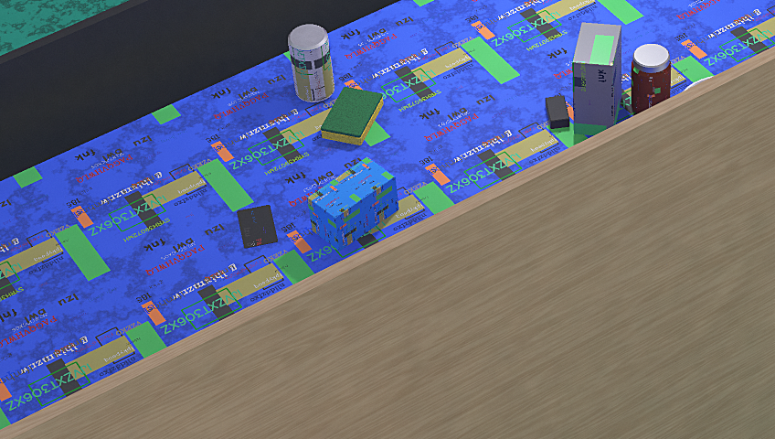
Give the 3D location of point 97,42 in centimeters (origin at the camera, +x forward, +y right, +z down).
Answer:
(342.5, -49.3, -30.1)

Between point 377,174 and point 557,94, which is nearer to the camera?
point 377,174

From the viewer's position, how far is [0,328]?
3060mm

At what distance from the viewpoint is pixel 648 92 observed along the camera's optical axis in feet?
10.59

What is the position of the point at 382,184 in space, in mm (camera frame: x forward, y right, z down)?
(3108, -8, -54)

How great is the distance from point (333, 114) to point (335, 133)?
0.04m

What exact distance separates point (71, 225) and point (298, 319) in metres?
0.83

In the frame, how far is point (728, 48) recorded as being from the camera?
3379 millimetres

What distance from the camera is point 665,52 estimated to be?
3214 mm

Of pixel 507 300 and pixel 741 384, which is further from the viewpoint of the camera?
pixel 741 384

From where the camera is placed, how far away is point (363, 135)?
3281 mm

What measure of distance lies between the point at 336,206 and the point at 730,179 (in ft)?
2.04

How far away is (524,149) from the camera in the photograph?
324.5 cm

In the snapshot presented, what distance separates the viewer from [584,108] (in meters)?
3.22

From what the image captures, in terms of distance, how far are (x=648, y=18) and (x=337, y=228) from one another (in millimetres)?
732

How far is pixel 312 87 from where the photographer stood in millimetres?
3337

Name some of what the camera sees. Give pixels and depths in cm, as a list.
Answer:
- can [311, 63]: 330.1 cm
- card [257, 226]: 316.9 cm

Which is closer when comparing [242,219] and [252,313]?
[252,313]
